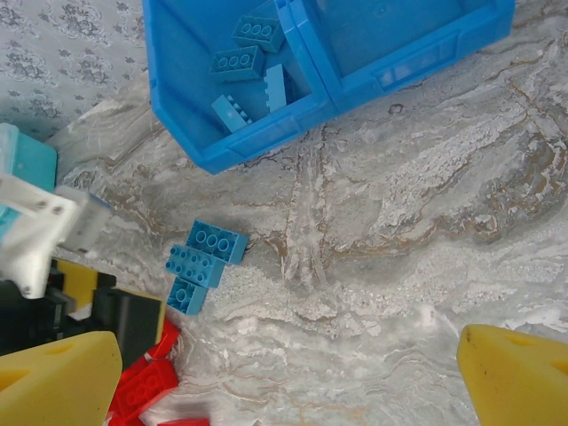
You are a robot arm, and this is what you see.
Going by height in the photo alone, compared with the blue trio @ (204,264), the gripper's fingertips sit lower.
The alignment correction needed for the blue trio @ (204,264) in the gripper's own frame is 8.5 cm to the left and 13.2 cm down.
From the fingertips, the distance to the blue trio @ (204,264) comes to 28.5 cm.
